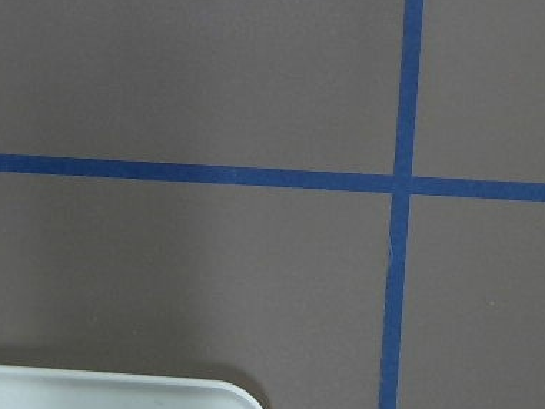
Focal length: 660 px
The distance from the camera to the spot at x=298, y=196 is 36.9 cm.
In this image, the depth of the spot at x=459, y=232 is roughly 37.3 cm.
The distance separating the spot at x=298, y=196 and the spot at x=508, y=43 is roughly 14.2 cm.
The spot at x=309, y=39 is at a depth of 36.5 cm.
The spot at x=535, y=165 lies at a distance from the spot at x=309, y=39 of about 14.3 cm.
